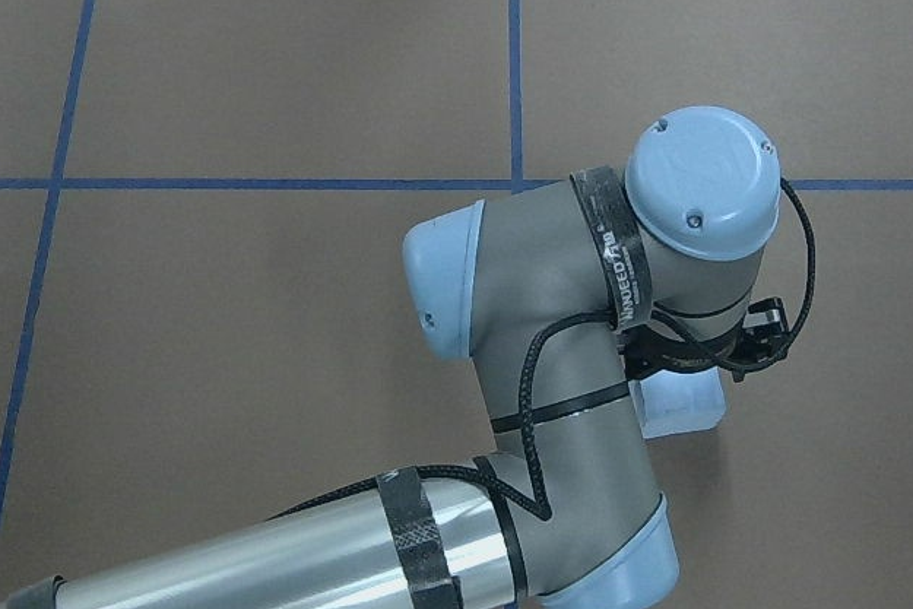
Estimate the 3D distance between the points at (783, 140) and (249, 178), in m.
0.477
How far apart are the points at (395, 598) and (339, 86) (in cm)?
57.9
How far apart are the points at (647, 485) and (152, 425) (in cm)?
47.4
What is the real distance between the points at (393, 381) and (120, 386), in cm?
22.2
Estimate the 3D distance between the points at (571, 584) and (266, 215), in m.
0.507
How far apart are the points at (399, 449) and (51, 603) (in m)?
0.373
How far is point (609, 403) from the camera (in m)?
0.512
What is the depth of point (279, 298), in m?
0.861
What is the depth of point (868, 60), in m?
0.947
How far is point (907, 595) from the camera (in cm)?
78.2
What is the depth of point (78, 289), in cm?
85.7
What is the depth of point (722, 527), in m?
0.795
